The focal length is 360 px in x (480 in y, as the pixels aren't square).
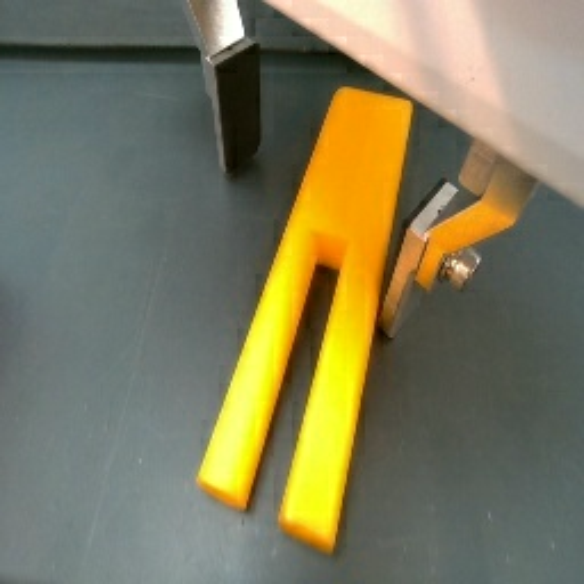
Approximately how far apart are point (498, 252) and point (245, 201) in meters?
0.109

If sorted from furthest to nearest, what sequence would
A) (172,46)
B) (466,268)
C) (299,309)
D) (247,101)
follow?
1. (172,46)
2. (247,101)
3. (299,309)
4. (466,268)

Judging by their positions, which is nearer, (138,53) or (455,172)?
(455,172)

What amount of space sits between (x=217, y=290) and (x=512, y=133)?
10.6 centimetres

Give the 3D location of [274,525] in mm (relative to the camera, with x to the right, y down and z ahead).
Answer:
(-3, 50, 103)

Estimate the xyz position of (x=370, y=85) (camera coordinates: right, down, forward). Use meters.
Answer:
(0.049, -0.090, 0.204)

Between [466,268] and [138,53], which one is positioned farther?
[138,53]

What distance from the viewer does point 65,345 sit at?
13.2cm

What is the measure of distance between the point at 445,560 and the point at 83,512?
0.345 ft

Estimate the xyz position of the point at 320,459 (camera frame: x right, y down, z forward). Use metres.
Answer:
(0.009, 0.033, 0.096)

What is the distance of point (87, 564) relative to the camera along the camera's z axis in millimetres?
100

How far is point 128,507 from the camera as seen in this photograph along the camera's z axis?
10.6cm

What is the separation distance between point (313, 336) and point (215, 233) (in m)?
0.057

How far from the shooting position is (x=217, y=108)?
5.95 inches

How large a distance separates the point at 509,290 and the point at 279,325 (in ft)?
0.300

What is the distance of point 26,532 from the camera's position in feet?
0.341

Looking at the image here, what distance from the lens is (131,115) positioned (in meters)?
0.198

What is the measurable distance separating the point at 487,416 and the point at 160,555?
0.105 metres

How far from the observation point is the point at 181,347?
130 millimetres

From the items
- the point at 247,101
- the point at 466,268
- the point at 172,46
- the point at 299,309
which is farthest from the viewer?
the point at 172,46

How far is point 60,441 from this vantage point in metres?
0.116

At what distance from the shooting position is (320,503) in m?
0.091
